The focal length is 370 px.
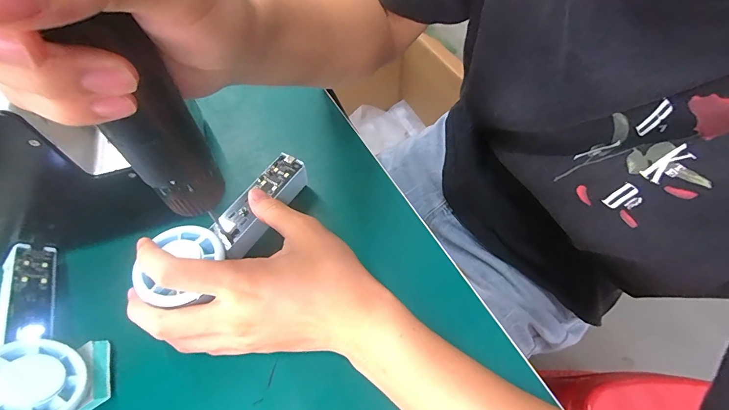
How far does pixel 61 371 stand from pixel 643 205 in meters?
0.38

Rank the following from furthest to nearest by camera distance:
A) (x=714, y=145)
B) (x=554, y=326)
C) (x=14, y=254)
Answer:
(x=554, y=326) → (x=14, y=254) → (x=714, y=145)

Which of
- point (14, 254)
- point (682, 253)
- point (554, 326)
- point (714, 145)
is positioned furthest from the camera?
point (554, 326)

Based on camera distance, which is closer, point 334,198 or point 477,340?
point 477,340

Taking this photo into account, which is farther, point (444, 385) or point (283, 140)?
point (283, 140)

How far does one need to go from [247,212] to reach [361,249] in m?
0.10

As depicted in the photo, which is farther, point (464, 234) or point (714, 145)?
point (464, 234)

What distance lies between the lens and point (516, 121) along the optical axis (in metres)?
0.33

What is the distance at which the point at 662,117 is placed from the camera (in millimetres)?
218

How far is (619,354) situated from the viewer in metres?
0.94

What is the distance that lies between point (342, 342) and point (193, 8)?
0.633 feet

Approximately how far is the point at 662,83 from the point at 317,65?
207 mm

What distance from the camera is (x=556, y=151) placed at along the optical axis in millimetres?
306

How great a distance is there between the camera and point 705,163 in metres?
0.18

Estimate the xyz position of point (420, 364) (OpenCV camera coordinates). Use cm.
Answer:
(3.2, 9.0, 20.8)

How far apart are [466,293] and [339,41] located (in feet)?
0.70

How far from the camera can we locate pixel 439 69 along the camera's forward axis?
3.319 ft

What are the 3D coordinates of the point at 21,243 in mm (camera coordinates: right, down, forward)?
(-268, 30, 287)

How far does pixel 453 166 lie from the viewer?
0.49 metres

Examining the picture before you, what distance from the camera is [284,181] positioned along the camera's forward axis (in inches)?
11.94

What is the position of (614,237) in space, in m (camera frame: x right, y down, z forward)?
(0.179, 0.023, 0.264)

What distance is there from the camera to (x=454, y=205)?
47.9 centimetres

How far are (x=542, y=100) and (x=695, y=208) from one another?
121mm
